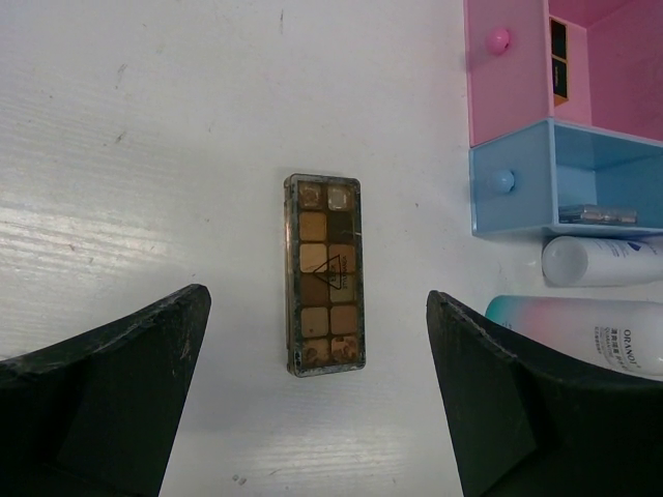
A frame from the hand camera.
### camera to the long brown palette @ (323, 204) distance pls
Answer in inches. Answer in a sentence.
From where the picture was taken, the long brown palette @ (323, 204) is about 10.7 inches away.

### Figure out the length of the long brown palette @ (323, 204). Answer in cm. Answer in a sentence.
The actual length of the long brown palette @ (323, 204) is close to 12.9 centimetres.

